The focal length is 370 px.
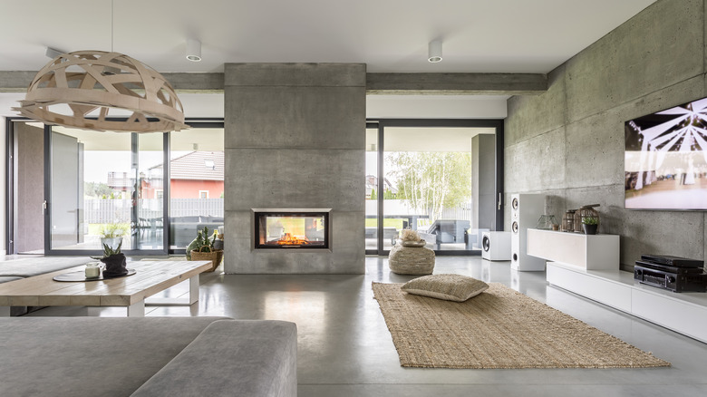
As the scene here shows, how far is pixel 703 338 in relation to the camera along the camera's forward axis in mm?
2646

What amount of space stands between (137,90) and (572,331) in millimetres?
6198

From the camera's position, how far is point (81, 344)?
51.4 inches

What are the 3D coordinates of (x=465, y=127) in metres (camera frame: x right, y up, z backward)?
(2.11, 1.34, -7.06)

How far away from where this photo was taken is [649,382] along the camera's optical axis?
81.1 inches

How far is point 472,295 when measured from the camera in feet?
12.4

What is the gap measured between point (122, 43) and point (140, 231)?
11.6 feet

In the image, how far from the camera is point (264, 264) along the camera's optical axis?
211 inches

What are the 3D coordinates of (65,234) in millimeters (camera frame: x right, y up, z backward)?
(-5340, -664, -6934)

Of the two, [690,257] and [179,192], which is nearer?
[690,257]

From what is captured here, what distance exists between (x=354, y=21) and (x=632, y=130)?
125 inches

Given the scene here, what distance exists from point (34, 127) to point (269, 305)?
699 centimetres

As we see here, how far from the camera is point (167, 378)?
2.90 ft

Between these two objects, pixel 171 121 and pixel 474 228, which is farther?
pixel 474 228

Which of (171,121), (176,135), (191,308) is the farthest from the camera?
(176,135)

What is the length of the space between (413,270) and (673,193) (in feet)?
9.65

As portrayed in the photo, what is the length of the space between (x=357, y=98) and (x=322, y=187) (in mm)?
1383

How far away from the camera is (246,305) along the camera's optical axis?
143 inches

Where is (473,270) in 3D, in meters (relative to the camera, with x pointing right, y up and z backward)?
(1.79, -1.08, -5.58)

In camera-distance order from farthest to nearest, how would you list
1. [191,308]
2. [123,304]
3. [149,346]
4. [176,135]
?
[176,135] > [191,308] > [123,304] > [149,346]

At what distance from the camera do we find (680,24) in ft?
10.9

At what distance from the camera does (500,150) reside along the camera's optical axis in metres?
7.12
